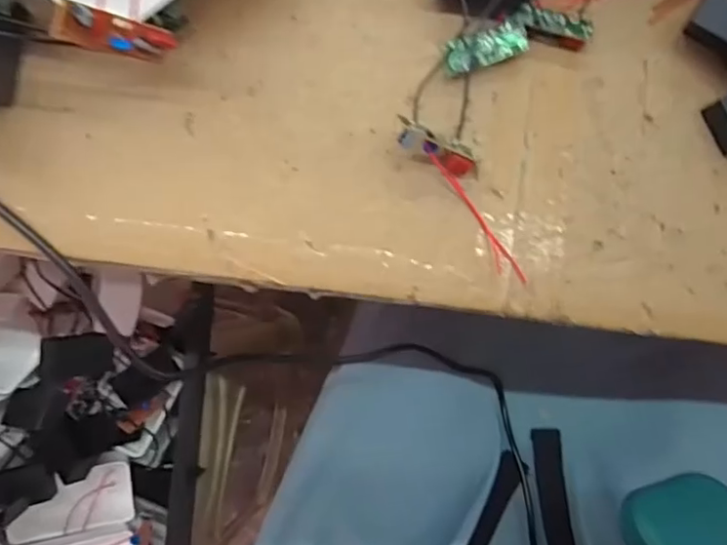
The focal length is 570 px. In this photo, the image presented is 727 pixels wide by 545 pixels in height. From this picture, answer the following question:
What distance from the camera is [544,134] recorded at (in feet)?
0.930

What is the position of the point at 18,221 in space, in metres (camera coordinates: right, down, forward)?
(-0.155, -0.023, 0.269)

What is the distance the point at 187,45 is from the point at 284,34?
47 mm

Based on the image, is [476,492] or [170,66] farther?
[476,492]

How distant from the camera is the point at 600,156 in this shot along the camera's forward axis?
0.283m

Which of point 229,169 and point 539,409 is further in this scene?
point 539,409

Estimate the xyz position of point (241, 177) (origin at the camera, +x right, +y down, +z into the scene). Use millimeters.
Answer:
(-57, -45, 276)

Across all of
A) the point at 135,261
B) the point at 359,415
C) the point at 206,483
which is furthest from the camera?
the point at 206,483

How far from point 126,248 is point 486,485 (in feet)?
1.113

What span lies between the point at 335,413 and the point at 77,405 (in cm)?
19.5

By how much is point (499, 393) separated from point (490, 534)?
0.114m

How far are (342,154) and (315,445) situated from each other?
0.259 m

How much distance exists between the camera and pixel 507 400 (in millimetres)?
504

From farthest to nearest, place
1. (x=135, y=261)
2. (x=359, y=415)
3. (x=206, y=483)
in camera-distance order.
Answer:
(x=206, y=483)
(x=359, y=415)
(x=135, y=261)

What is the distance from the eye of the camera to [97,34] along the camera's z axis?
0.780ft

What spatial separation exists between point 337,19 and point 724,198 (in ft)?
0.723

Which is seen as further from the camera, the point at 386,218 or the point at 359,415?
the point at 359,415

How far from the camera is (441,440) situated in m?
0.475

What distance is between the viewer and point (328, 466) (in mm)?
443

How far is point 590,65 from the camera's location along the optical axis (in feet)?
0.943

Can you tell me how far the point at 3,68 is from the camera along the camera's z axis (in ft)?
0.888

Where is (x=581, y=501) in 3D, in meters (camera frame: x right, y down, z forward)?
(0.181, 0.189, 0.468)

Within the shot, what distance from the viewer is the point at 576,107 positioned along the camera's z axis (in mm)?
284
